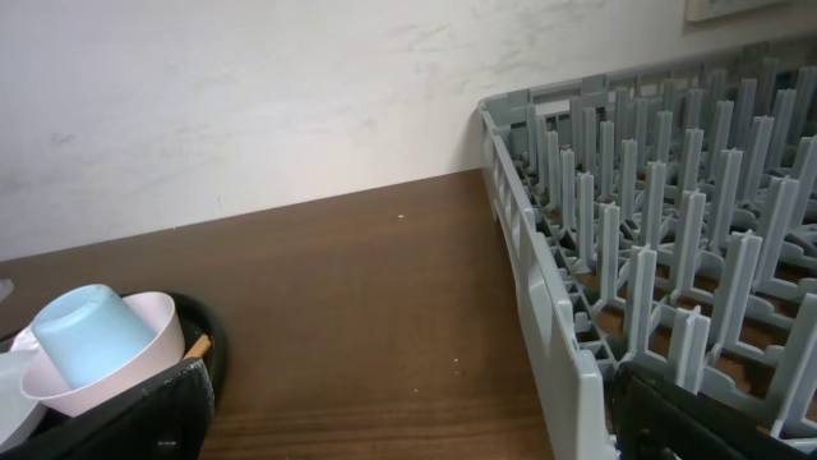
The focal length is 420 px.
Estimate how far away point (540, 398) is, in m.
0.264
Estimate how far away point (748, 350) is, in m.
0.265
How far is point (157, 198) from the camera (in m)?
0.650
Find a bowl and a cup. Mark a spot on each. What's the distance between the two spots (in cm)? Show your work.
Bowl: at (44, 385), depth: about 32.7 cm
Cup: at (92, 334), depth: about 32.4 cm
Gap in the image plane: about 5.8 cm
Depth gap = 32.7 - 32.4 = 0.3 cm
Total distance = sqrt(gap in the image plane^2 + depth gap^2) = sqrt(5.8^2 + 0.3^2) = 5.8 cm
